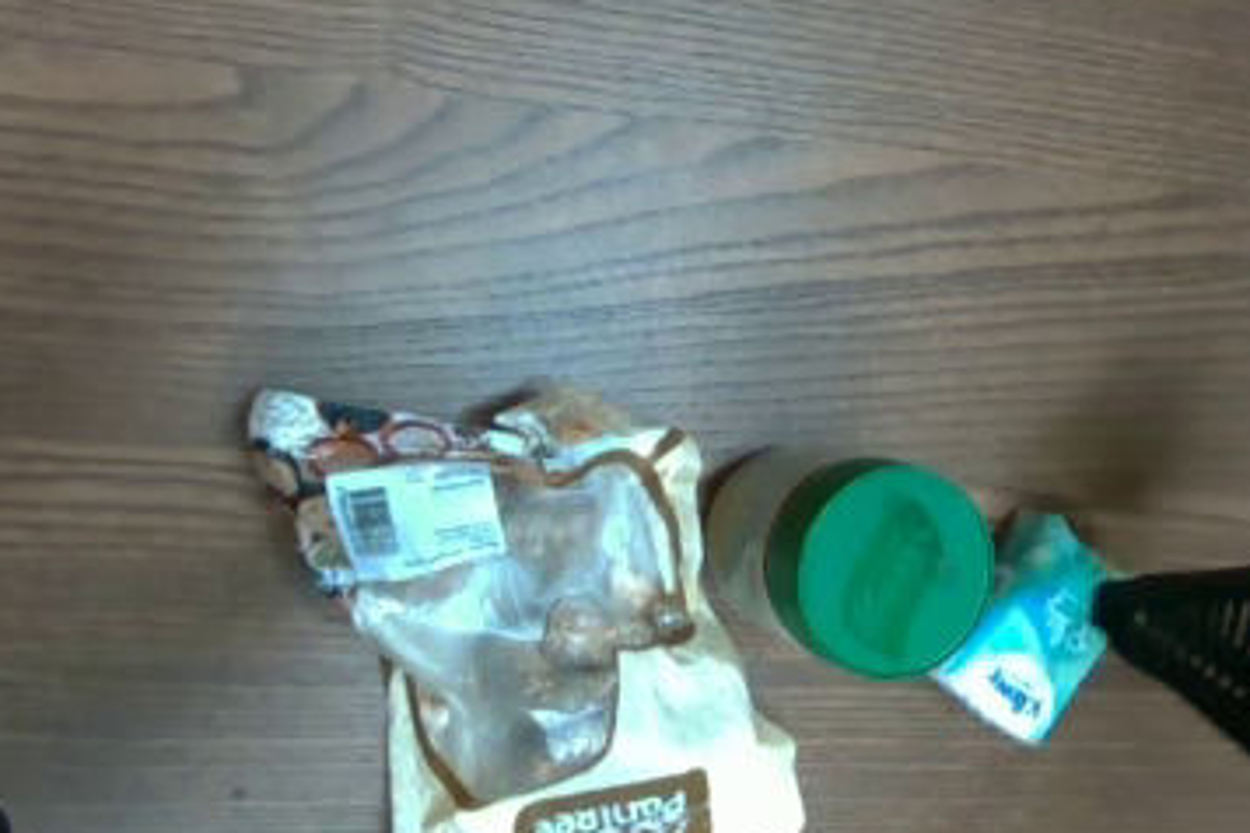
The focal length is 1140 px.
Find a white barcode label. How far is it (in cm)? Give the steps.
Position in the image: (411, 509)
Opposite edges: (340, 531), (496, 508)
Span in pixels = √((496 - 340)² + (531 - 508)²) = 158 px
Real span ≈ 4.8 cm
Distance = focal length × real span / span in pixels = 1140 × 4.8 / 158 = 34.6 cm
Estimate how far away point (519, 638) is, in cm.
37.2
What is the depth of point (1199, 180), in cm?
45.4
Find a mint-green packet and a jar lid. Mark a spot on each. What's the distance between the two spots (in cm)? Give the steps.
Mint-green packet: at (1034, 649), depth ≈ 41.5 cm
Jar lid: at (877, 544), depth ≈ 34.1 cm
Difference in the image plane ≈ 8.7 cm
Depth difference = 41.5 - 34.1 = 7.4 cm
Total distance = √(difference in the image plane² + depth difference²) = √(8.7² + 7.4²) = 11.4 cm
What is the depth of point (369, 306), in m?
0.38
